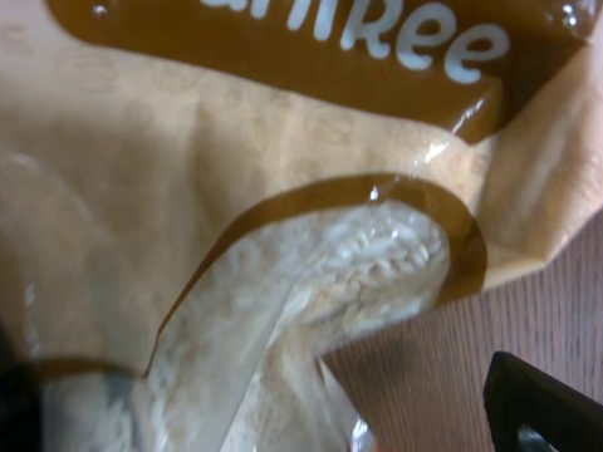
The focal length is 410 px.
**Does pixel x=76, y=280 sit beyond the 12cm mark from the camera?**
No.

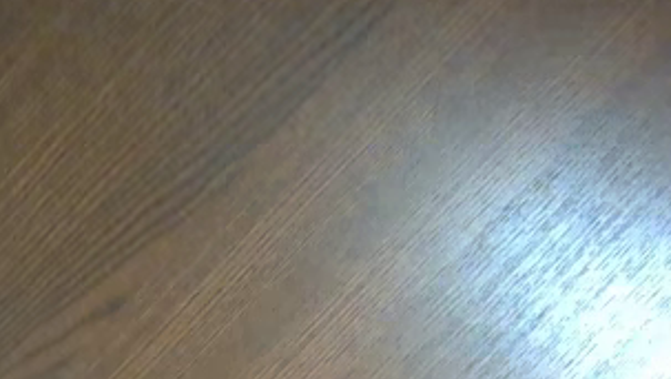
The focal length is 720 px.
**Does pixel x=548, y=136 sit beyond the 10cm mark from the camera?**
Yes.

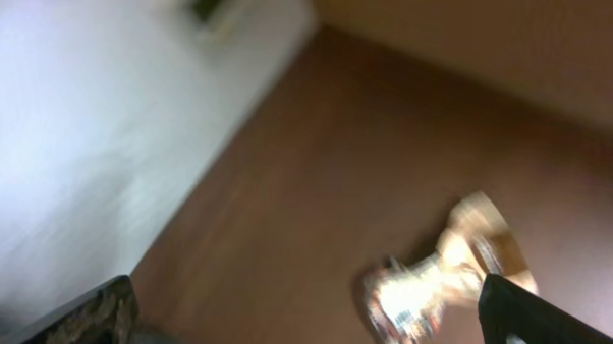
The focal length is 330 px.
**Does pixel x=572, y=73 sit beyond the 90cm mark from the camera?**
No.

